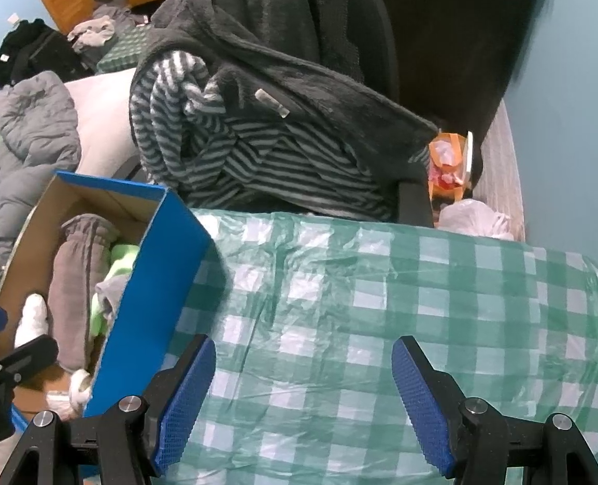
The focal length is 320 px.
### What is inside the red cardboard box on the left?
The box is blue; it holds rolled fabric items.

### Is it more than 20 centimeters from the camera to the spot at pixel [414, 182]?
yes

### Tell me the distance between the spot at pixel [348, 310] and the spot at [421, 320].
7.8 centimeters

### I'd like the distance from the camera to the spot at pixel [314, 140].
51.6 centimeters

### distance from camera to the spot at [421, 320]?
31.1 centimeters

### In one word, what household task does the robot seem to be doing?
Tidying

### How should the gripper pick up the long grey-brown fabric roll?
Pinch it gently around its middle and lift straight up.

